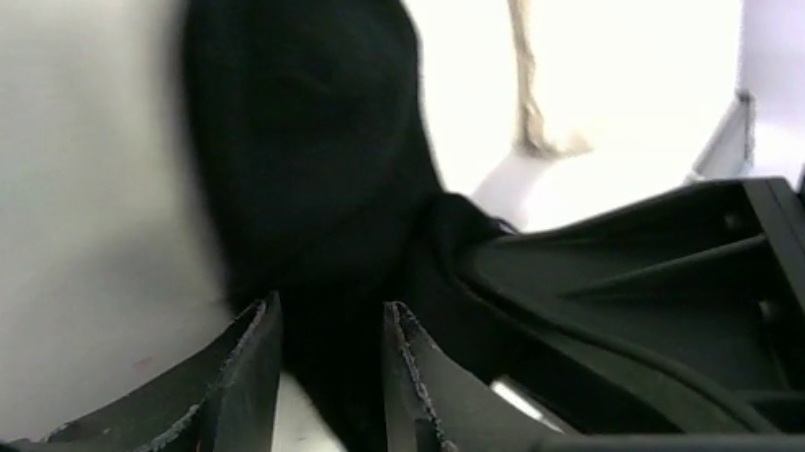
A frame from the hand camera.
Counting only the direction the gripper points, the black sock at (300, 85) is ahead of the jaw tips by 2.9 centimetres.
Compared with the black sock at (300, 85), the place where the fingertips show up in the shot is lower.
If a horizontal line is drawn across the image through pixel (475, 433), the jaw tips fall above it.
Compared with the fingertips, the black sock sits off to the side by 0.6 centimetres left.
